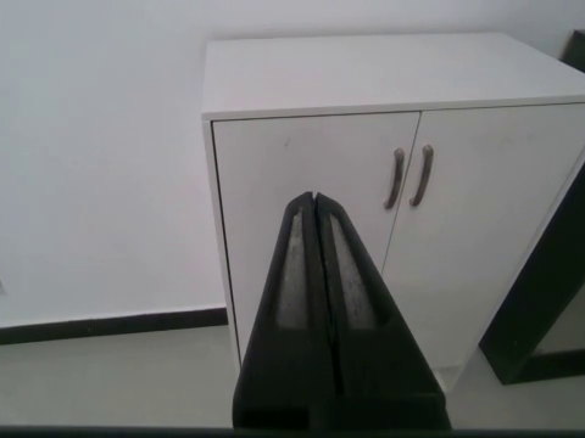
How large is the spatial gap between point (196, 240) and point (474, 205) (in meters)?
0.660

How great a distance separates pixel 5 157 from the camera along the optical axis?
801 millimetres

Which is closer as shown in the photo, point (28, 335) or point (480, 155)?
point (480, 155)

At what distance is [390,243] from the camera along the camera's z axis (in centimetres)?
68.6

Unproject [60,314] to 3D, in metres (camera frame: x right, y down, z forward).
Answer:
(-0.672, 0.277, 1.127)

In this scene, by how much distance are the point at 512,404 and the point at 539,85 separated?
0.931 meters

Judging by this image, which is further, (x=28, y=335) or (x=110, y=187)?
(x=28, y=335)

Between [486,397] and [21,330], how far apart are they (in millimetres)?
1350

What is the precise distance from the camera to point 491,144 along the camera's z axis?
579 millimetres

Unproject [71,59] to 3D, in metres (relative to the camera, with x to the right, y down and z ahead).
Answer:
(-0.398, -0.288, 0.705)

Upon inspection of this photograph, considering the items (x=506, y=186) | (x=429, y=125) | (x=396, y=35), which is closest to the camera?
(x=429, y=125)

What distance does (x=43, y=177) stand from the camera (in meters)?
0.842

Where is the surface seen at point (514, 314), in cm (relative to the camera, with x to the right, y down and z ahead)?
(57.9, 25.0, 104.8)

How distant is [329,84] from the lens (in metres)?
0.549

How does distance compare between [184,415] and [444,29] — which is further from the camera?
[184,415]

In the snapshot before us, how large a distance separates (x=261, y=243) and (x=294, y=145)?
179mm

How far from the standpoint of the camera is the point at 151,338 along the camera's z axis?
1.198m

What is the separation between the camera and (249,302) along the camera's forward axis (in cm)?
71.6

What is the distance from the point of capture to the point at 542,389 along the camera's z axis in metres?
1.146

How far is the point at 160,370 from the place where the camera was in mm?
1130

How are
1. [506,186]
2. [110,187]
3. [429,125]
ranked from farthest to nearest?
[110,187] → [506,186] → [429,125]

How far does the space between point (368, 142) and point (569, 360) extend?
996 millimetres

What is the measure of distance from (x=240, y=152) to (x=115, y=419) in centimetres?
90.0
